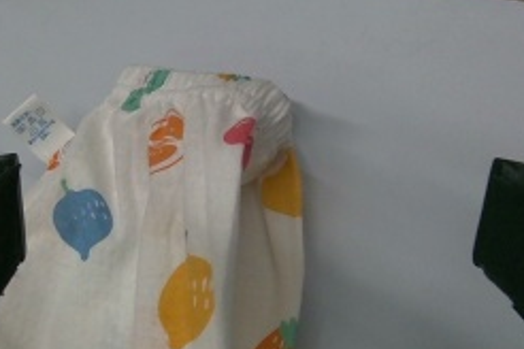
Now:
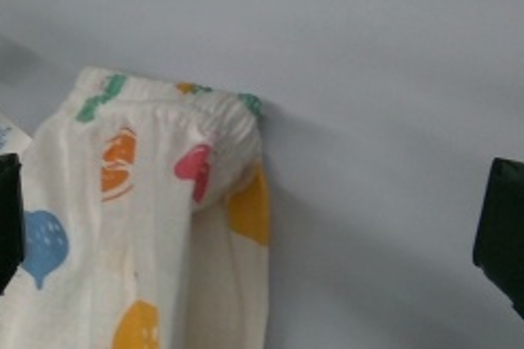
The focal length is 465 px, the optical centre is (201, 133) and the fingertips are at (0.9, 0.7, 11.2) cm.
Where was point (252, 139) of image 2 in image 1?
[286, 123]
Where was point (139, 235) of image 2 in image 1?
[190, 196]
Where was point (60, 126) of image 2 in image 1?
[104, 117]
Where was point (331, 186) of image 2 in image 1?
[355, 170]
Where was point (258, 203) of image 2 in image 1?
[291, 182]
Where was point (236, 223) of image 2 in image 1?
[269, 201]
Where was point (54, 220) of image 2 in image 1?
[99, 197]
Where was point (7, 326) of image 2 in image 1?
[50, 297]
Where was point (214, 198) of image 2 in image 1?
[251, 175]
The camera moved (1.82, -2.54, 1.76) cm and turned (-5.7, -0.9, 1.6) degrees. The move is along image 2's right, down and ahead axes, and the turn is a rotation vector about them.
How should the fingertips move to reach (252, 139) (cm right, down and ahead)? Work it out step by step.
Same point in image 1: (286, 123)
Lens distortion: small
Without the rotation = (286, 123) rotated by (5.7, 0.9, -1.6) degrees = (293, 74)
Parallax in y = 74 - 139 = -65 px
Pixels from centre = 74 - 133 = -59 px
Depth = (focal length × move down - pixels from centre × move ahead) / parallax = (465 × (-2.54) - (-59) × 1.76) / (-65) = (-1181.1 - (-103.84)) / (-65) = -1077.26 / (-65) = 16.6 cm
Right of the camera = (x - centre x) × depth / focal length = (252 - 201) × 16.6 / 465 = 1.8 cm
Down from the camera = (y - centre y) × depth / focal length = (139 - 133) × 16.6 / 465 = 0.2 cm
From the fingertips = (right, down, depth) - fingertips = (1.8, 0.2, 16.6) - (0.9, 0.7, 11.2) = (0.9, -0.5, 5.4) cm
Between the fingers? no
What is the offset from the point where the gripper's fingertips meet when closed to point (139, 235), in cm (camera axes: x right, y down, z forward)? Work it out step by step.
Same point in image 1: (190, 196)
Lens distortion: small
Without the rotation = (190, 196) rotated by (5.7, 0.9, -1.6) degrees = (198, 150)
Parallax in y = 150 - 235 = -85 px
Pixels from centre = 150 - 133 = 17 px
Depth = (focal length × move down - pixels from centre × move ahead) / parallax = (465 × (-2.54) - 17 × 1.76) / (-85) = (-1181.1 - 29.92) / (-85) = -1211.02 / (-85) = 14.2 cm
Right of the camera = (x - centre x) × depth / focal length = (139 - 201) × 14.2 / 465 = -1.9 cm
Down from the camera = (y - centre y) × depth / focal length = (235 - 133) × 14.2 / 465 = 3.1 cm
From the fingertips = (right, down, depth) - fingertips = (-1.9, 3.1, 14.2) - (0.9, 0.7, 11.2) = (-2.8, 2.4, 3.0) cm
Between the fingers? no
